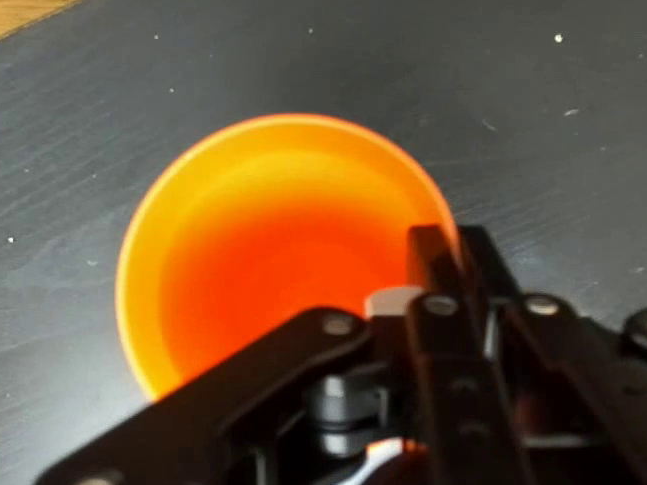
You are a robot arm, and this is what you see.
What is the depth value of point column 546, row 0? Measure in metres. 0.26
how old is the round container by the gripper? The photo can't show how old it is.
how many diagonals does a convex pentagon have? A convex pentagon has five diagonals.
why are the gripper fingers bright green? They're not green, they're black.
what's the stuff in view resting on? A dark, speckled tabletop.
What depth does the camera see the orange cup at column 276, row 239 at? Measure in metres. 0.21
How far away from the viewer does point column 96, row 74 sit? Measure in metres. 0.26
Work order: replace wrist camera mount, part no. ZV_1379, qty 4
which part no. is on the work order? The part number is ZV_1379.
